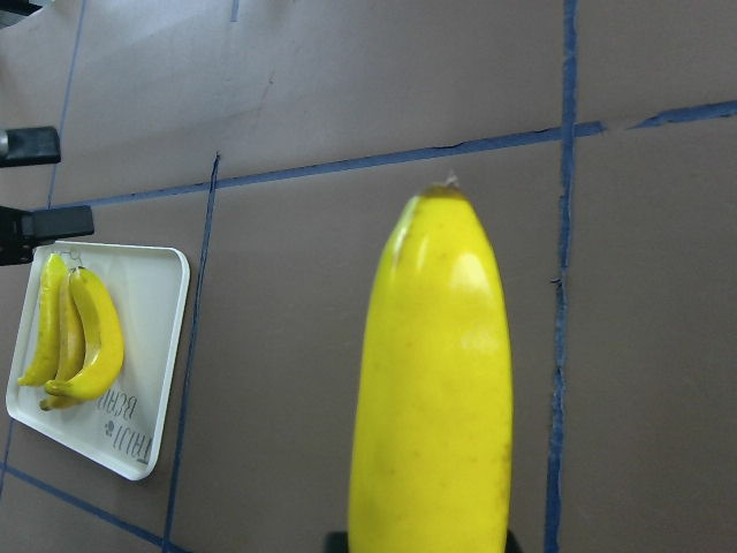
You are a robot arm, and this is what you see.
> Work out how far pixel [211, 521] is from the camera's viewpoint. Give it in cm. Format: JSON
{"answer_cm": 53.4}
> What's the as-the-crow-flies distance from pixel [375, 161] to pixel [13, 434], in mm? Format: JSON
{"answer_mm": 707}
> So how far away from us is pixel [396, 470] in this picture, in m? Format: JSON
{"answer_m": 0.119}
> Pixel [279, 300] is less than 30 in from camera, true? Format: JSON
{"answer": true}
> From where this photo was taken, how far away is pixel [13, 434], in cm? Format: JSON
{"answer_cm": 79.3}
